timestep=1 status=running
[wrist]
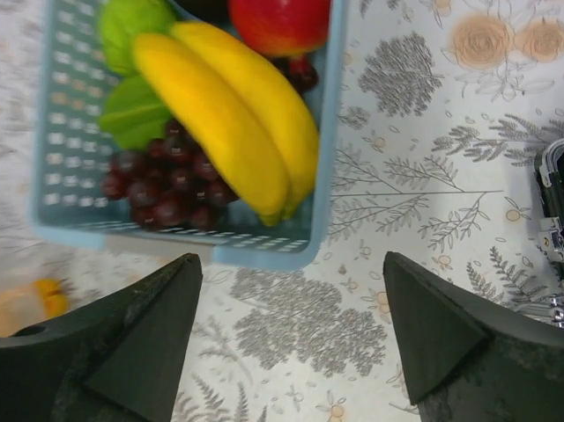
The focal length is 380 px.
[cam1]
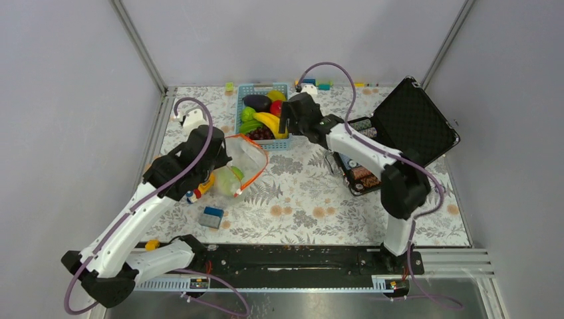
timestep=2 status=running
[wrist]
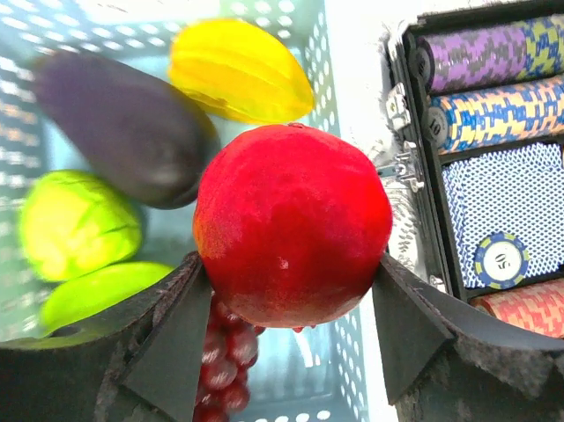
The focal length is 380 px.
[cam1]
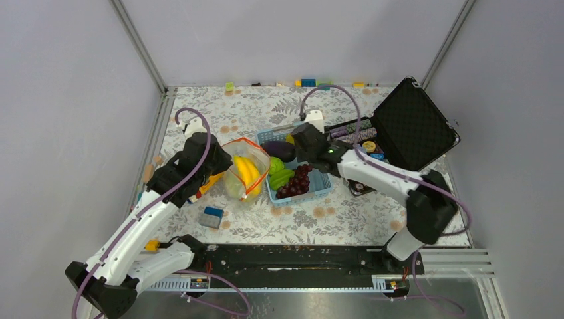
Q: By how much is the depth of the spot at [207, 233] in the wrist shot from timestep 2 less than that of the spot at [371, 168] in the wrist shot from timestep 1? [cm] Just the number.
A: 16.6
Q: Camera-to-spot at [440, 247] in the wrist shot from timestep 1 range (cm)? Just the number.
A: 27.4
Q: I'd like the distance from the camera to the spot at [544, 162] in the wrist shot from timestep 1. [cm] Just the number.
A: 22.9
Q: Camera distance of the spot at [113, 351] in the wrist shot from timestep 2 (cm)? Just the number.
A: 6.7
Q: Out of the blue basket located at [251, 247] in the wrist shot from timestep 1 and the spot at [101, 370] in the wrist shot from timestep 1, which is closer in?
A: spot at [101, 370] in the wrist shot from timestep 1
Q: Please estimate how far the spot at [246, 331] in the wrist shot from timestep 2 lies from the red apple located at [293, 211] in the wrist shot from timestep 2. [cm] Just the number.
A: 14.3
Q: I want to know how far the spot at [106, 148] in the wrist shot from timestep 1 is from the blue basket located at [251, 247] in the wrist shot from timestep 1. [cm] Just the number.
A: 17.6
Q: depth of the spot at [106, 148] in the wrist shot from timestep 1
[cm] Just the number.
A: 32.6
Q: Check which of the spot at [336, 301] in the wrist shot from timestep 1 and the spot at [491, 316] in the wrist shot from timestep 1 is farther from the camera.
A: spot at [336, 301] in the wrist shot from timestep 1
